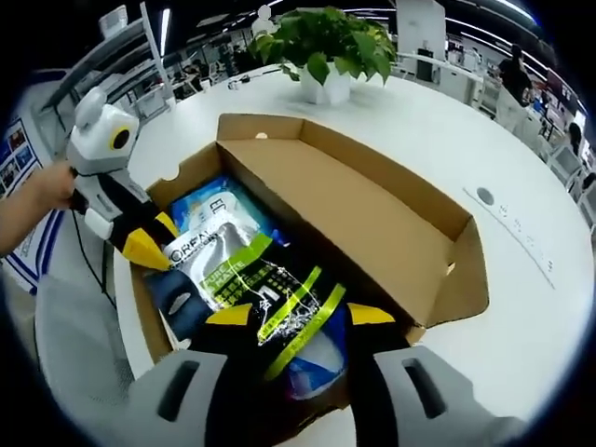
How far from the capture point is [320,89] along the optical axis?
16.87 inches

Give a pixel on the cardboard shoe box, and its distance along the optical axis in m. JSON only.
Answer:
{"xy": [372, 214], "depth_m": 0.169}

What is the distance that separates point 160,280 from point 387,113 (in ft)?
1.79

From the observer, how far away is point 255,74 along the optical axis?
99.6 centimetres

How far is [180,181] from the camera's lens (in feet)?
0.74

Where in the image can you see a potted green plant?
(325,42)

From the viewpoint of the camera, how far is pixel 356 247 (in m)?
0.12

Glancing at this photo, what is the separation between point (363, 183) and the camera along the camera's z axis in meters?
0.23

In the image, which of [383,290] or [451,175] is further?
[451,175]

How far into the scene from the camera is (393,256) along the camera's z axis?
0.12m

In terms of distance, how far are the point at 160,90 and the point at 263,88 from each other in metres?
1.59

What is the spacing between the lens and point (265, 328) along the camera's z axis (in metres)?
0.12

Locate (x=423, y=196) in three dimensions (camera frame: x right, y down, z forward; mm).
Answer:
(146, -29, 197)

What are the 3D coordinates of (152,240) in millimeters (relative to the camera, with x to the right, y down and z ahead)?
(-133, 19, 142)

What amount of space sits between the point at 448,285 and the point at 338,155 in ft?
0.75

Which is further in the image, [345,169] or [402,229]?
[345,169]

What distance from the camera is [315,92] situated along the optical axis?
44.6 cm

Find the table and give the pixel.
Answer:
[521,279]

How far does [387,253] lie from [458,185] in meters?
0.24
